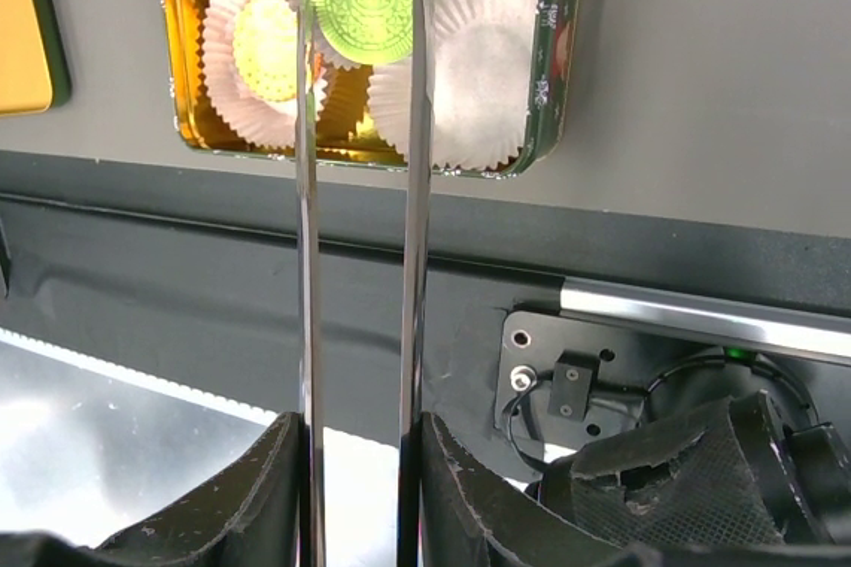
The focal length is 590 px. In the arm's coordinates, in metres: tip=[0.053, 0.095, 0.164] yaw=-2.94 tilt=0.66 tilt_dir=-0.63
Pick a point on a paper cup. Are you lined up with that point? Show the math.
Paper cup: at (485, 20)
Where the gripper would land, going straight down: (524, 265)
Gap right in the image ≈ -0.021 m
Gap up in the image ≈ 0.105 m
Image right, in the arm's axes = (cos(yaw), sin(yaw)) = (cos(-2.94), sin(-2.94)) = (-0.980, -0.200)
Image up, in the arm's axes = (-sin(yaw), cos(yaw)) = (0.200, -0.980)
Move = gap right · image right + gap up · image up = -0.021 · (-0.980, -0.200) + 0.105 · (0.200, -0.980) = (0.042, -0.099) m
Goal = tip + move = (0.053, 0.095) + (0.042, -0.099) = (0.095, -0.004) m
Distance to move = √(0.042² + (-0.099)²) = 0.108 m
Lined up (within 0.02 m)? 0.108 ≥ 0.02, so no
